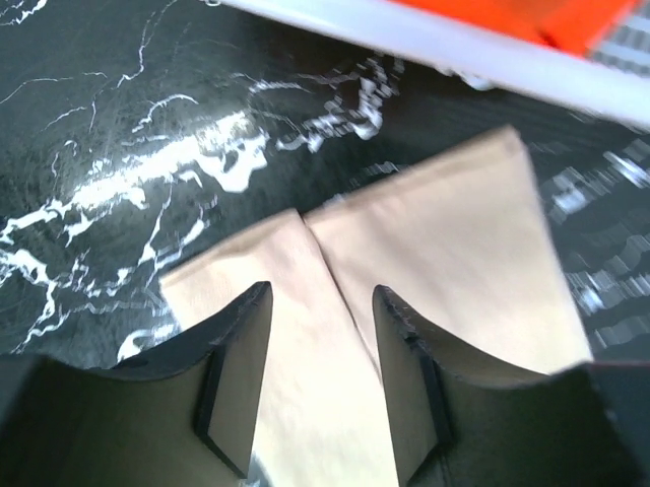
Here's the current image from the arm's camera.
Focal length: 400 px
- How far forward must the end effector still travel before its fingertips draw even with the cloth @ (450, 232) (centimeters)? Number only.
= 7.5
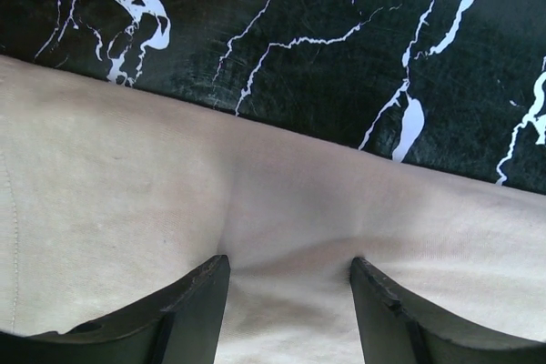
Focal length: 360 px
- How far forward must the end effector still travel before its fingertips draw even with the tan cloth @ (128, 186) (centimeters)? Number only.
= 2.0
